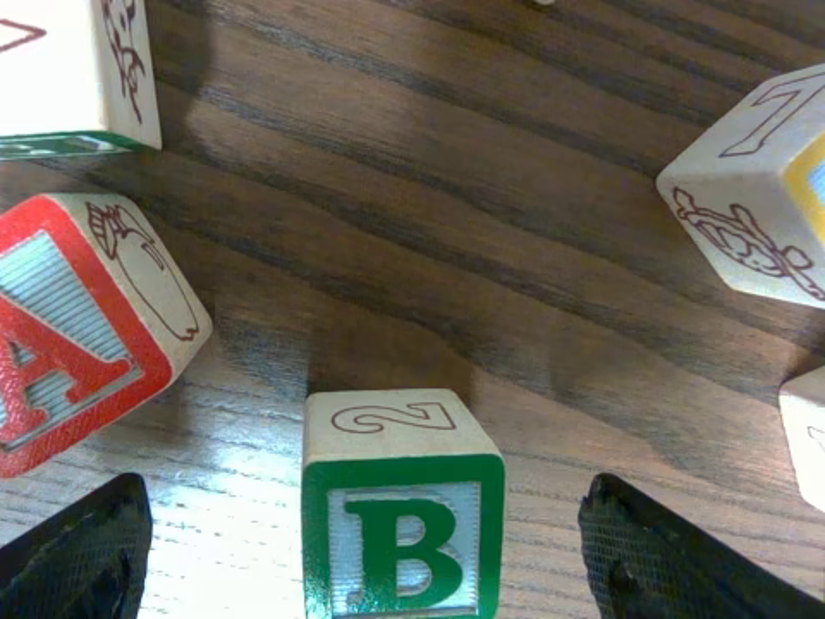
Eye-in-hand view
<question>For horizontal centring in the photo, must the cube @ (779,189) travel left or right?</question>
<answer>left</answer>
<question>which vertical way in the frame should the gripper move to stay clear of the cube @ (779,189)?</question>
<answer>down</answer>
